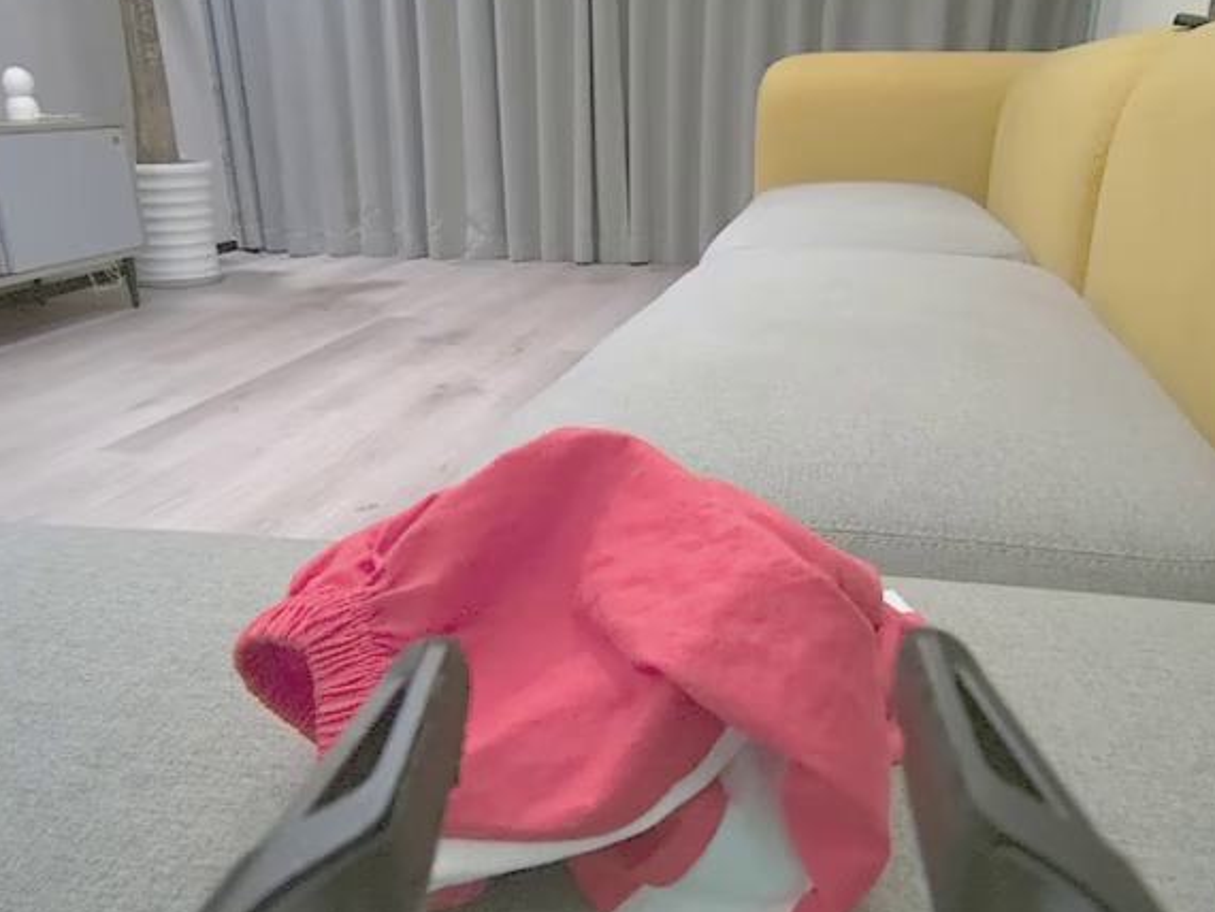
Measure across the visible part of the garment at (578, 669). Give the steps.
True size ≈ 10.0 cm
Endpoints: (539, 866), (626, 436)
Apparent size = √((626 − 539)² + (866 − 436)²) = 439 px
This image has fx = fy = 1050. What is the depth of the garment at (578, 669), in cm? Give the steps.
Distance = focal length × true size ÷ apparent size = 1050 × 10.0 ÷ 439 = 23.9 cm
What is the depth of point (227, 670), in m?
0.37
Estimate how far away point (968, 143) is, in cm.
258.6
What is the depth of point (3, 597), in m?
0.43
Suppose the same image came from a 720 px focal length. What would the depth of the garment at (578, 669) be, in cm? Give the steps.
Distance = focal length × true size ÷ apparent size = 720 × 10.0 ÷ 439 = 16.4 cm
